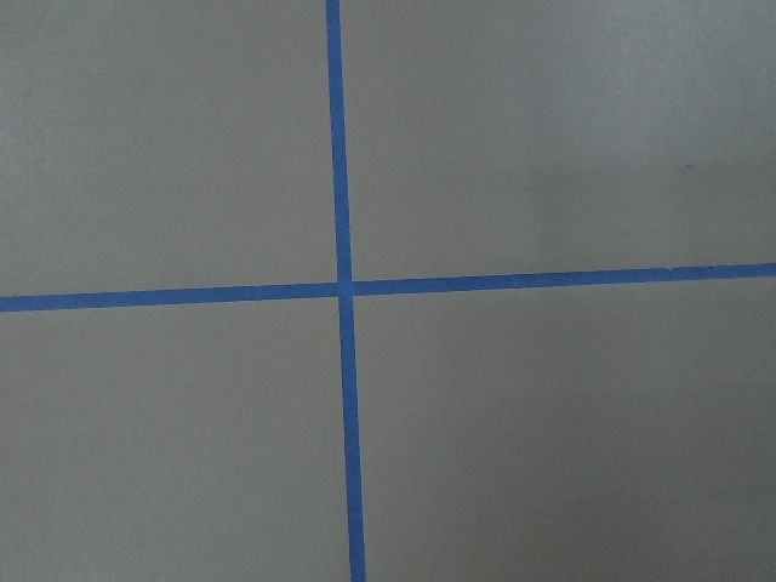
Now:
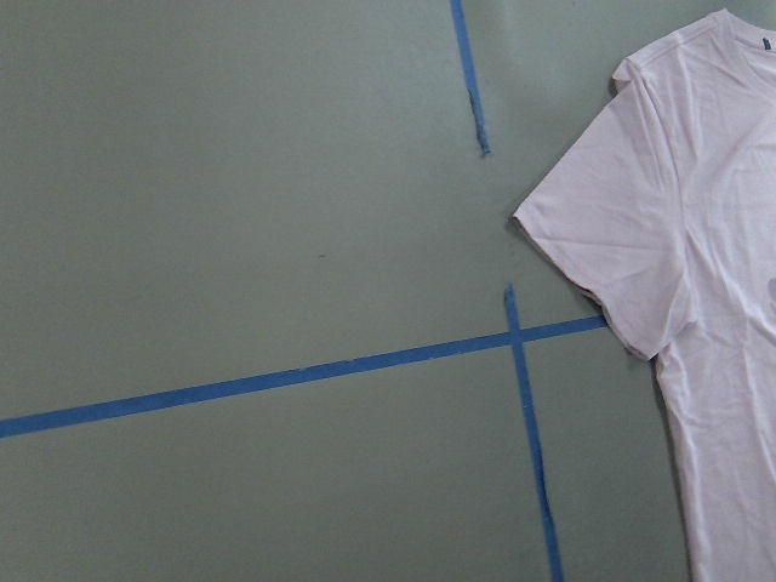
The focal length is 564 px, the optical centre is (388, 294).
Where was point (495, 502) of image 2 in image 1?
out of view
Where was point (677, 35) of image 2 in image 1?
out of view
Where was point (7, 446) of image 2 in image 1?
[430, 300]
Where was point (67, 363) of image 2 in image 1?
[477, 237]
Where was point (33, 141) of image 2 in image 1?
[457, 47]
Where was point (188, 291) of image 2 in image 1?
[575, 186]
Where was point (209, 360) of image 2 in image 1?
[590, 250]
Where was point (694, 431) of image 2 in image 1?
out of view
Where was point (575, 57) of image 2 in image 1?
out of view
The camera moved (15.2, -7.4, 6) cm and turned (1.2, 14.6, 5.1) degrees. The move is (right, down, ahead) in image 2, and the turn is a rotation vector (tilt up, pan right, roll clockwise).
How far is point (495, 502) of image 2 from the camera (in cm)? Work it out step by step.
In image 1: out of view, so can't triangulate
Depth by eye ≈ 41.6 cm
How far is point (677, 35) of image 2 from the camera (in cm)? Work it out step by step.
In image 1: out of view, so can't triangulate
Depth by eye ≈ 54.3 cm
